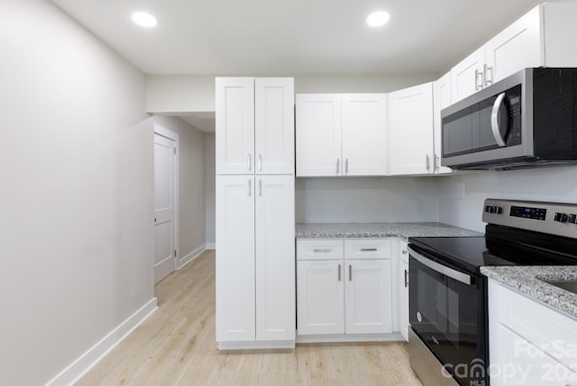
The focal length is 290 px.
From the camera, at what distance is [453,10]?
188 centimetres

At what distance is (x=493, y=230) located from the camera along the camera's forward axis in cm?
192

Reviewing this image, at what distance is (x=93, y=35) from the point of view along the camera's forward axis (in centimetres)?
227

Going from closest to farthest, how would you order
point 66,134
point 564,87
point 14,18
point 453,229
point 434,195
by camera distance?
1. point 564,87
2. point 14,18
3. point 66,134
4. point 453,229
5. point 434,195

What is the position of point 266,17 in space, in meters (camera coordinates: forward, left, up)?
(1.99, 0.15, 1.21)

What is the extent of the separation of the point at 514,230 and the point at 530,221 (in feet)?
0.52

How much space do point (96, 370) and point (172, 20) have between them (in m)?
2.57

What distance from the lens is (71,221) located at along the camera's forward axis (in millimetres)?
2058

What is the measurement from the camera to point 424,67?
2781mm

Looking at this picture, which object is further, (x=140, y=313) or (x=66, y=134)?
(x=140, y=313)

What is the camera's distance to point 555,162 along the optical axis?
4.54 ft

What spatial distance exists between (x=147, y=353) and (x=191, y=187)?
3288 mm

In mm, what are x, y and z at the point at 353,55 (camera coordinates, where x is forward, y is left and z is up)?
(2523, -575, 1219)

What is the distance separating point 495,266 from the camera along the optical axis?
1326 mm

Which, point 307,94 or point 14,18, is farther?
point 307,94

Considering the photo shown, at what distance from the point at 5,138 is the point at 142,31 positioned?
1.17 metres

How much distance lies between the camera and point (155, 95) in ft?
10.00

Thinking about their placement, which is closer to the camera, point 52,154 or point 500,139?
point 500,139

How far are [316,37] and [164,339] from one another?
283cm

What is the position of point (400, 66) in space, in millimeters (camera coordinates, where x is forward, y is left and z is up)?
(2751, -1092, 1230)

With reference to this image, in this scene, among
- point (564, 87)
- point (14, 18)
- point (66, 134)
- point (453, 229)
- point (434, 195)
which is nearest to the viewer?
point (564, 87)

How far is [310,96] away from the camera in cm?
263

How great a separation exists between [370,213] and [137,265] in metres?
2.39
